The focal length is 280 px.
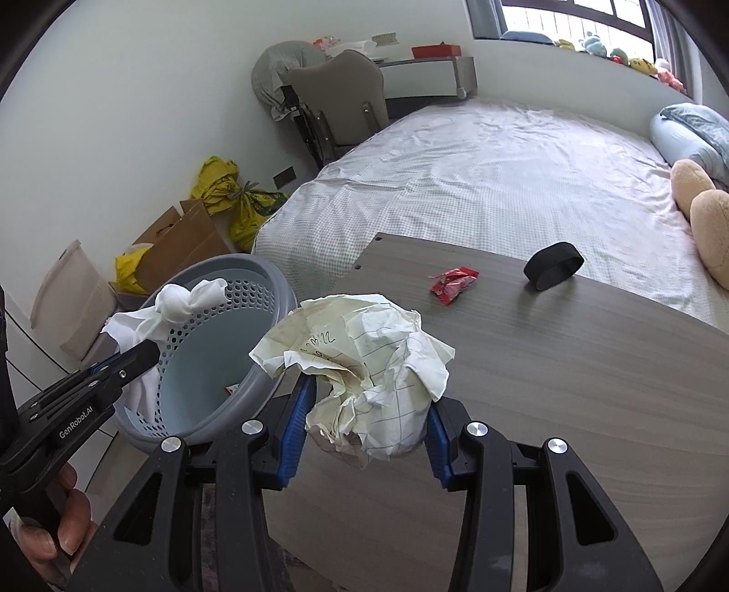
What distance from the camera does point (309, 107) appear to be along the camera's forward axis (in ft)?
3.666

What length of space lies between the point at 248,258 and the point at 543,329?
32.2 cm

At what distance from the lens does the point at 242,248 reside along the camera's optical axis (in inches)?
52.46

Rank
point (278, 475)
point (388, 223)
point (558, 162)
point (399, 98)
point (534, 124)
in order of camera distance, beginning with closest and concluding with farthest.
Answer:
1. point (278, 475)
2. point (388, 223)
3. point (558, 162)
4. point (534, 124)
5. point (399, 98)

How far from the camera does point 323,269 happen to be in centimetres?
49.5

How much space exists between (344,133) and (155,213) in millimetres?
977

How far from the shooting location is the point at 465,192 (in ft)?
1.680

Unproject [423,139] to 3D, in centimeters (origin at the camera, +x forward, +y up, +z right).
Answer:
(77.3, 53.1, 18.8)

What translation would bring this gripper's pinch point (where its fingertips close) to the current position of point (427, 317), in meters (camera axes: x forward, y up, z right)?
(0.104, 0.026, 0.052)

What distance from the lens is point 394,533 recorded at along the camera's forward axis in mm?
130

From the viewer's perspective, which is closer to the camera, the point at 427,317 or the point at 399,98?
the point at 427,317

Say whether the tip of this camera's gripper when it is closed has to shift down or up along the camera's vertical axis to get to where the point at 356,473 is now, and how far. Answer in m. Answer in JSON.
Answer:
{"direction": "down", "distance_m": 0.076}

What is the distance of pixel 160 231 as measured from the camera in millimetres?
995

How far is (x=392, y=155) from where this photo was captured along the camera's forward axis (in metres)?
0.717

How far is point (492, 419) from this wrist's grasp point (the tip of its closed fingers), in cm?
10.1

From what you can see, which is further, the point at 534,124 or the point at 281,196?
the point at 281,196

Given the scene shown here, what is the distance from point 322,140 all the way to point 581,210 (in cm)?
129.0

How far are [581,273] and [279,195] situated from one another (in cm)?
131.2

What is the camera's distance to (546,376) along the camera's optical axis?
17.1cm

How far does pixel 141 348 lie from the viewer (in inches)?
5.62

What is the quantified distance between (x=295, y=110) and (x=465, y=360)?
1.509 meters

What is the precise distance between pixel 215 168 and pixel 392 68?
3.189 feet

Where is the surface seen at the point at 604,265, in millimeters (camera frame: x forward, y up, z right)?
(321, 63, 382)

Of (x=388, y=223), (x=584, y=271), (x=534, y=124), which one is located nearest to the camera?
(x=584, y=271)

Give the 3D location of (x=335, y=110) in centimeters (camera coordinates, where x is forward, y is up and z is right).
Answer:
(107.2, 90.4, -13.9)

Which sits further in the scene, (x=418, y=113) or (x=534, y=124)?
(x=418, y=113)

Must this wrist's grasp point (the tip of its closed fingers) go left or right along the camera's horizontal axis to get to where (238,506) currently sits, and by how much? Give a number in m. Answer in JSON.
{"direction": "left", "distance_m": 0.028}
